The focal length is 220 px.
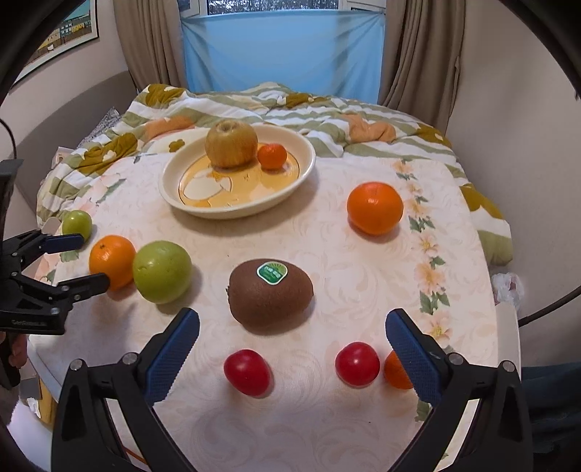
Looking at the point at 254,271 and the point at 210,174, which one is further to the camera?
the point at 210,174

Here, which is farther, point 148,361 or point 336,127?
point 336,127

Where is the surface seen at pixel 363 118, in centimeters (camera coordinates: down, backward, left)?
(-56.5, -81.6, -31.5)

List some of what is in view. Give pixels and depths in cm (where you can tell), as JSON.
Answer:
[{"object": "flowered quilt", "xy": [327, 113]}, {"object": "brown kiwi", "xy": [271, 296], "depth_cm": 14.6}, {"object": "cream plate", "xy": [174, 196]}]

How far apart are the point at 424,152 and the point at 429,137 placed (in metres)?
0.21

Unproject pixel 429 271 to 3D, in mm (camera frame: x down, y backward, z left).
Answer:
(24, -196, -141)

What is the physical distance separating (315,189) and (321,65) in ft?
4.37

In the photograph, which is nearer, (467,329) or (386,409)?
(386,409)

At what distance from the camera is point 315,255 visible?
0.21 m

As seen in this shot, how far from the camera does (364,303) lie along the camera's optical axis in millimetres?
181

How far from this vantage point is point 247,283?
15.0 centimetres

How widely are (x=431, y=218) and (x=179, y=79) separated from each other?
5.388ft

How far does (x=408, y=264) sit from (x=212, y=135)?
0.905ft

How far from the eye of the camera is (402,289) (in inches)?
7.36

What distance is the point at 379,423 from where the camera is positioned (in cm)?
11.9

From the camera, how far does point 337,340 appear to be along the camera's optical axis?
163 mm

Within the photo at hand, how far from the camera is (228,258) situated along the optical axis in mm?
208

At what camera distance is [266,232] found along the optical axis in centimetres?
22.7
